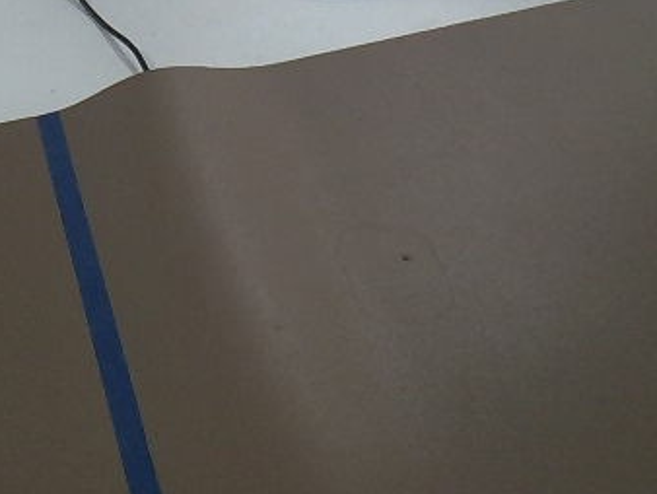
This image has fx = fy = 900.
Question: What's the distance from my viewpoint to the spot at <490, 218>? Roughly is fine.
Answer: 0.37 metres.

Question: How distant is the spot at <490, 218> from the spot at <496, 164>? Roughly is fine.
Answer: 0.03 metres.

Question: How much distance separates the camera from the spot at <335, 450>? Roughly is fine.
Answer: 0.31 metres.

